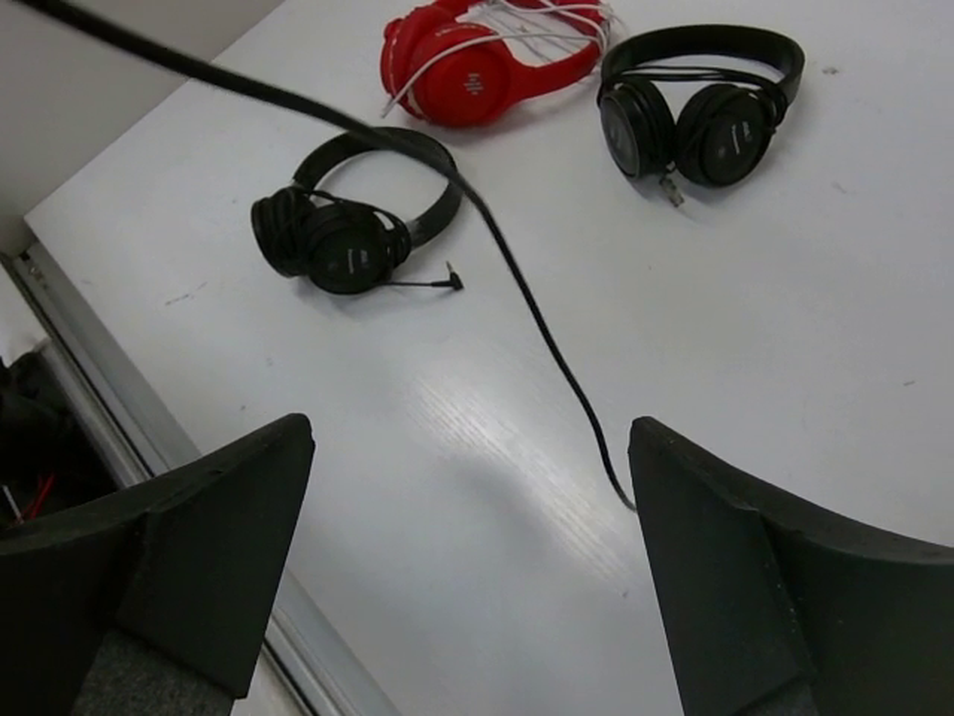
Report the distance the earcup near 723,130 lies ahead of the fingertips along the gripper's heading. [cm]
Answer: 29.0 centimeters
Which way is the earcup near 723,130 from the gripper, left or right?
Answer: right
